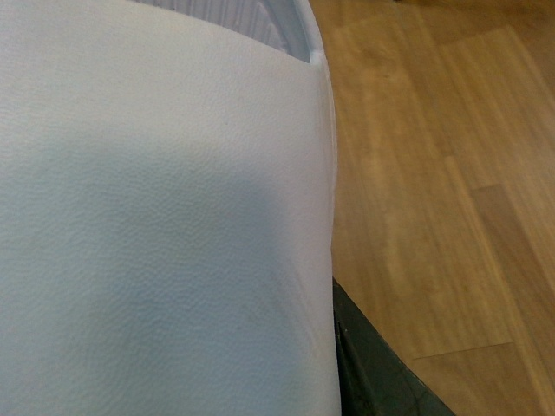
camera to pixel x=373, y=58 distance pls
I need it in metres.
0.551 m.
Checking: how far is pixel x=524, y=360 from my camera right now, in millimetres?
346 mm.
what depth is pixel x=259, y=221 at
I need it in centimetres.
6.4 cm.
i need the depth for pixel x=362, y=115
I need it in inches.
20.1 in.
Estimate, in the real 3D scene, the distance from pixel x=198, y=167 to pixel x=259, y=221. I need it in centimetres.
1.5 cm.
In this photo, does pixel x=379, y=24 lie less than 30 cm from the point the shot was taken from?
Nope.
